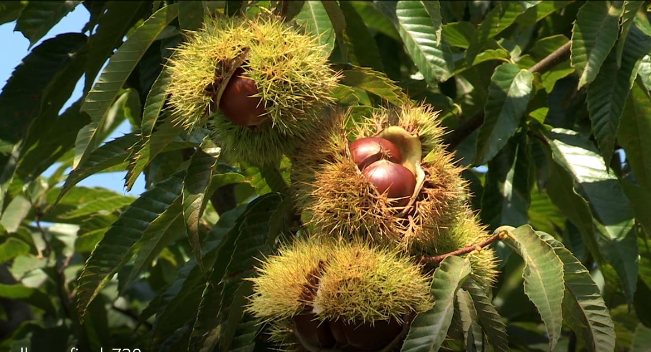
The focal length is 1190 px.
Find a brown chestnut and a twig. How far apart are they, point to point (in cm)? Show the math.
Brown chestnut: at (241, 101), depth ≈ 53.5 cm
Twig: at (479, 116), depth ≈ 70.9 cm
Difference across the image ≈ 12.9 cm
Depth difference = 70.9 - 53.5 = 17.4 cm
Distance = sqrt(difference across the image^2 + depth difference^2) = sqrt(12.9^2 + 17.4^2) = 21.7 cm
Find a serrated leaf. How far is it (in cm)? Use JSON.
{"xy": [601, 204], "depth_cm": 63.9}
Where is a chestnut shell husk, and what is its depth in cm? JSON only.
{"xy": [376, 213], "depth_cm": 52.3}
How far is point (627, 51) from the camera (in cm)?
64.1
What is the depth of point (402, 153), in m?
0.560
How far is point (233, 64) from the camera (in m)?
0.539
